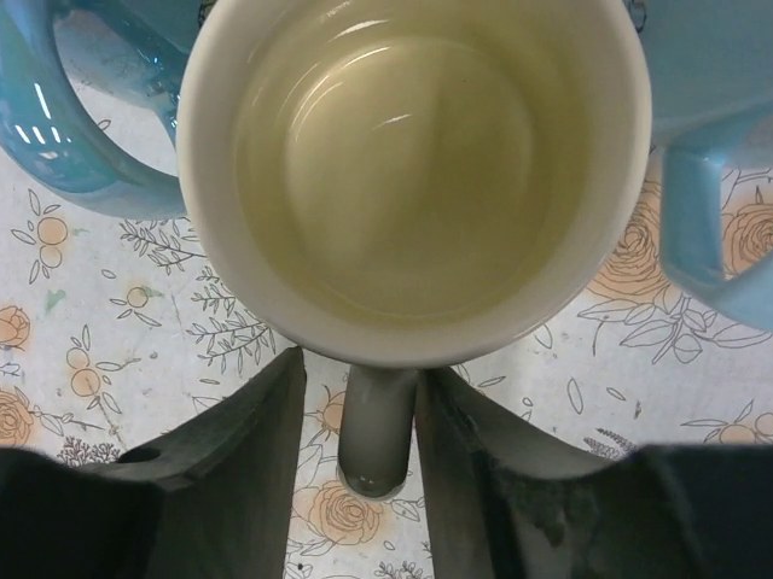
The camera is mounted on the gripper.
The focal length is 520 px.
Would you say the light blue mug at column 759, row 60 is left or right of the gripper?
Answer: right
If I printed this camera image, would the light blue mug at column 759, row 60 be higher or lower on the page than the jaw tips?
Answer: higher
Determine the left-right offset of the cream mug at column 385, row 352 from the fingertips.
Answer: 6mm to the right
